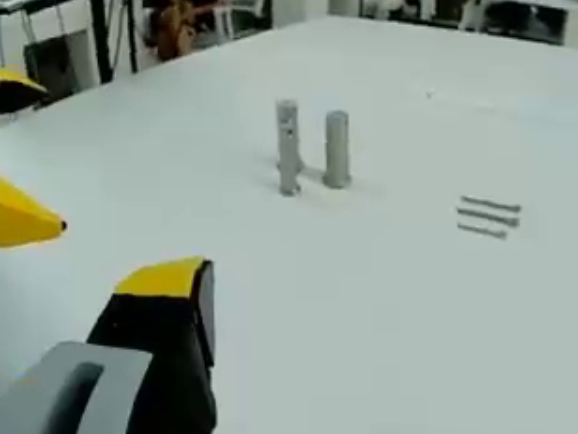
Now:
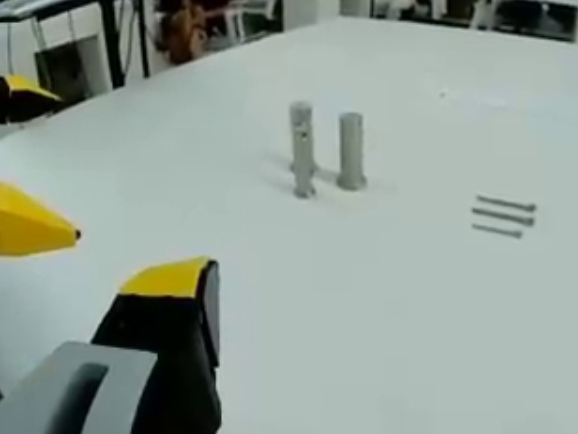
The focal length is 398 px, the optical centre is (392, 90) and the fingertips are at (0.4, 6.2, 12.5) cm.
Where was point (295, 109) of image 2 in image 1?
[282, 107]
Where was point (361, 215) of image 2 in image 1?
[348, 214]
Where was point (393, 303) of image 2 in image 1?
[379, 303]
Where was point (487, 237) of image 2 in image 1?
[473, 238]
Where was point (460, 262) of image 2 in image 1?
[446, 262]
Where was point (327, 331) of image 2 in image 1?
[314, 331]
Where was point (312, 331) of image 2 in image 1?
[300, 331]
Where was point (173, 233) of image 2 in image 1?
[162, 231]
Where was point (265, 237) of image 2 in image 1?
[252, 235]
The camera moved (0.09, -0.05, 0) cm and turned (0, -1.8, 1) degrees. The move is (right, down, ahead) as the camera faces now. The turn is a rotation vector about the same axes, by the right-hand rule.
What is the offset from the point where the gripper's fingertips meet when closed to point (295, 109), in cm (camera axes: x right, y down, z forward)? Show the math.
In image 1: (282, 107)
Lens distortion: small
With the camera's turn undone = (282, 107) rotated by (0, 1.8, -1) degrees = (296, 109)
Parallax in x = 296 - 295 = 1 px, too small to triangulate
Depth: about 33.8 cm
Right of the camera: about -8.4 cm
Down from the camera: about 1.7 cm
Offset = (right, down, depth) - fingertips = (-8.4, 1.7, 33.8) - (0.4, 6.2, 12.5) = (-8.8, -4.5, 21.3) cm
Would closing now pinch that exact spot? no
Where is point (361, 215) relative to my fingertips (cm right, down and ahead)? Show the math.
In image 1: (348, 214)
Lens distortion: small
With the camera's turn undone = (348, 214) rotated by (0, 1.8, -1) degrees = (363, 214)
Parallax in x = 363 - 361 = 2 px, too small to triangulate
Depth: about 30.2 cm
Right of the camera: about -2.5 cm
Down from the camera: about 9.8 cm
Offset = (right, down, depth) - fingertips = (-2.5, 9.8, 30.2) - (0.4, 6.2, 12.5) = (-2.9, 3.6, 17.7) cm
Would closing now pinch that exact spot? no
